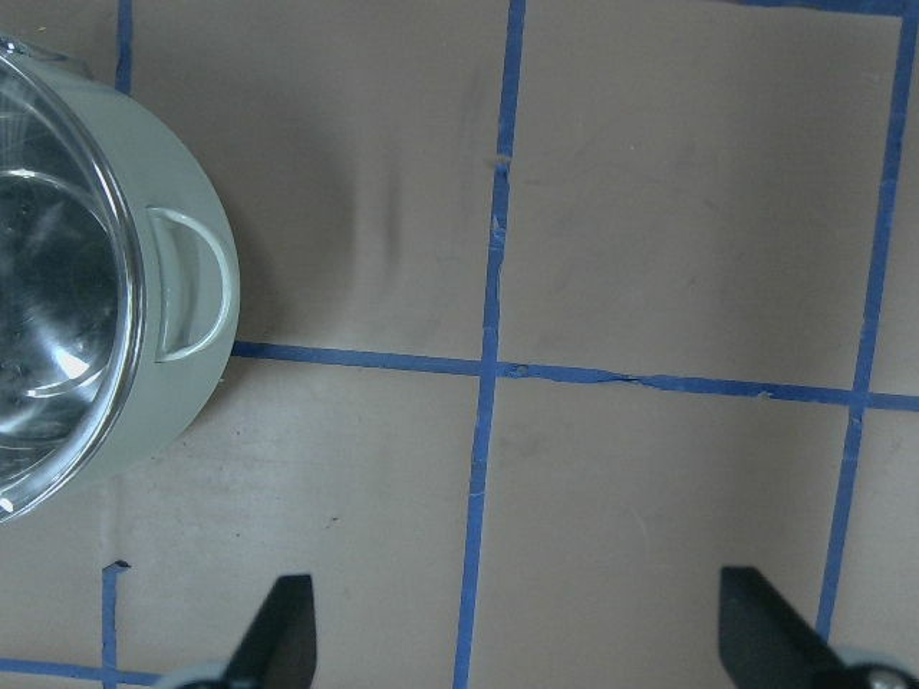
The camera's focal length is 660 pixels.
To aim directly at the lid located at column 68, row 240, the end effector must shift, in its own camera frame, up.
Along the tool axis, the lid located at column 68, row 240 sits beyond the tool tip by 233 millimeters.
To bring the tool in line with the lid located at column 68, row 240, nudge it left.
